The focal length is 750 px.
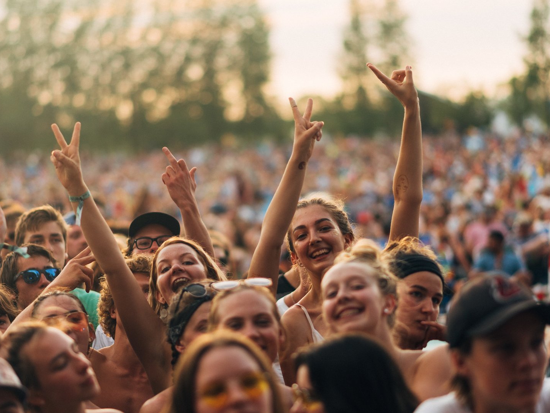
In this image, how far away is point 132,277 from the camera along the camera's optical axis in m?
3.63

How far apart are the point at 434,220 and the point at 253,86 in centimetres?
5739

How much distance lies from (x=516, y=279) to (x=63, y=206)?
12.3 meters

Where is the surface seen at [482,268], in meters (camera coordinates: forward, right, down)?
(10.48, 2.85, 0.85)

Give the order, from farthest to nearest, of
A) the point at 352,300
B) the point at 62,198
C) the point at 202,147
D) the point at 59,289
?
the point at 202,147
the point at 62,198
the point at 59,289
the point at 352,300

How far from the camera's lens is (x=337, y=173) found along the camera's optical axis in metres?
32.3

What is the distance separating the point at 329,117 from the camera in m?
71.3

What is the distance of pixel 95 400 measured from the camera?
368 centimetres

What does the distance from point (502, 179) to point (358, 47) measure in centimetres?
4577

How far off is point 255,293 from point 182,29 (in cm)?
7087

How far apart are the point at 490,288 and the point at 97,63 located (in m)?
68.0

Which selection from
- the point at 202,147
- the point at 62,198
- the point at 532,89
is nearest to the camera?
the point at 62,198

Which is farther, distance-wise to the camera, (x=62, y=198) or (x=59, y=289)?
(x=62, y=198)

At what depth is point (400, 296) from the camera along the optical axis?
3.60 metres

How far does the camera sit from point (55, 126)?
407cm

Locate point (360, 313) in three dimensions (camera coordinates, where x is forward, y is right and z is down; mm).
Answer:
(3081, 346, 436)

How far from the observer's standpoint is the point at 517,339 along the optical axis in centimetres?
243

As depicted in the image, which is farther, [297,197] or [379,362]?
[297,197]

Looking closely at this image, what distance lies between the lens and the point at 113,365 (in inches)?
151

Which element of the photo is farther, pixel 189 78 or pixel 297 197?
pixel 189 78

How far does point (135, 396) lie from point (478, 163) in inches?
904

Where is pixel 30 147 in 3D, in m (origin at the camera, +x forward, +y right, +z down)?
(57.52, -18.83, -4.58)

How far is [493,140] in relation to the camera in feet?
110
